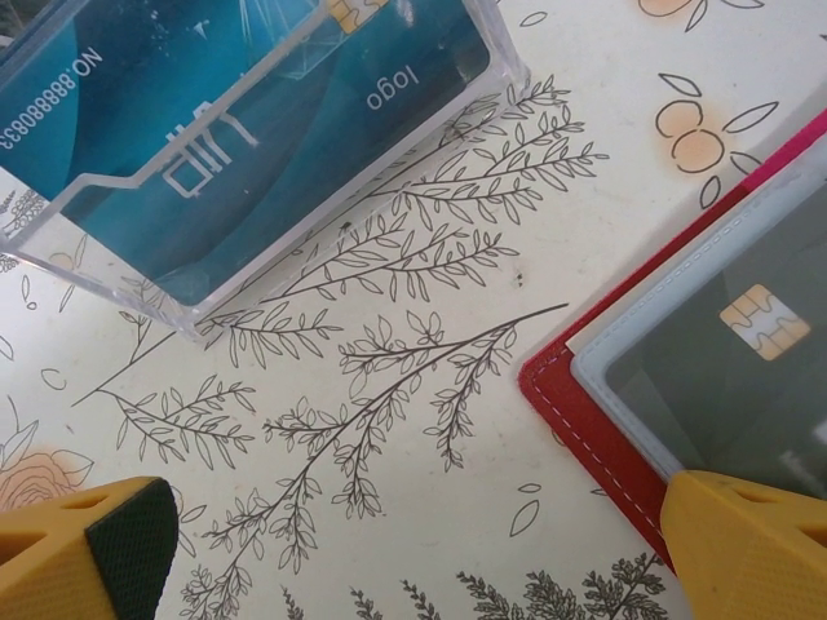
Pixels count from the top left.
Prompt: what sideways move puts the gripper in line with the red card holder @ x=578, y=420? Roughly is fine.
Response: 33mm right.

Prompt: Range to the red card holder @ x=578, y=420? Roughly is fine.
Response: 104mm.

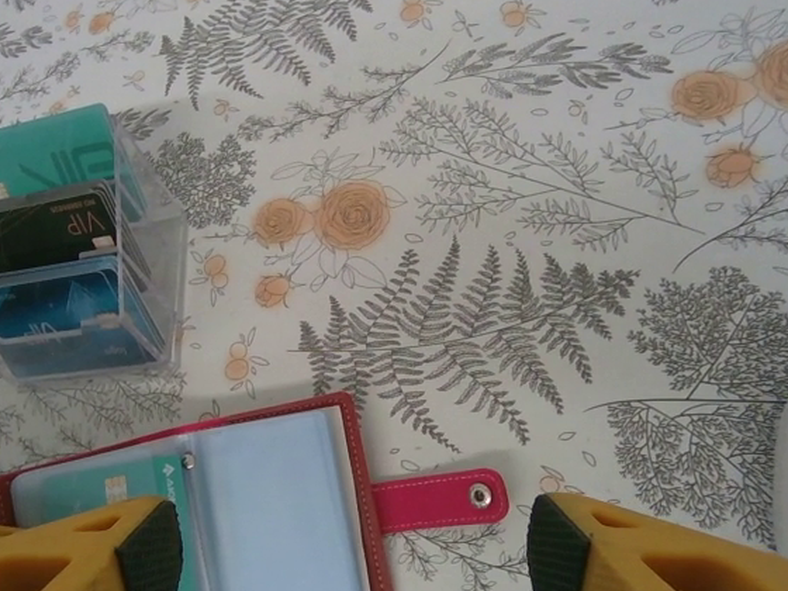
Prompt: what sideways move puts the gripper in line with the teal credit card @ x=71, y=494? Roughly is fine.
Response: 124mm left.

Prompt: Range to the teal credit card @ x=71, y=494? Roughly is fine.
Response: 242mm.

